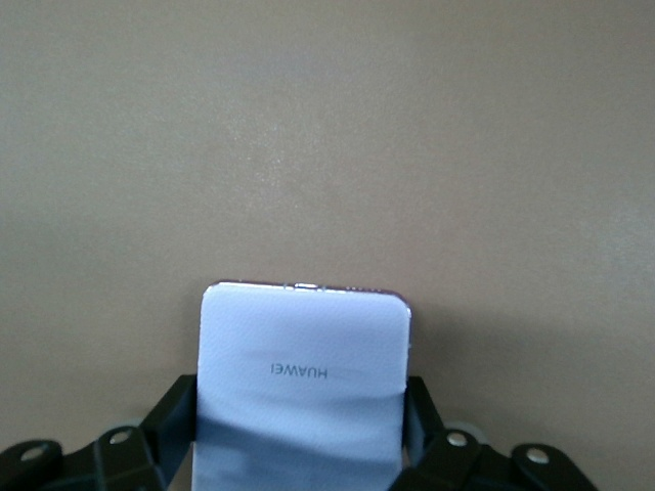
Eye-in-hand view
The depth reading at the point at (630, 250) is 15.1 centimetres.
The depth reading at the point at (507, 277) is 15.2 centimetres.
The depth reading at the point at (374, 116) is 15.4 centimetres.
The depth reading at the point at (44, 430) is 15.4 centimetres.
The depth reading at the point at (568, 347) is 15.1 centimetres.
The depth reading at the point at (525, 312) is 15.1 centimetres.
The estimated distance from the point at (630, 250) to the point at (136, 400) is 20.0 centimetres.
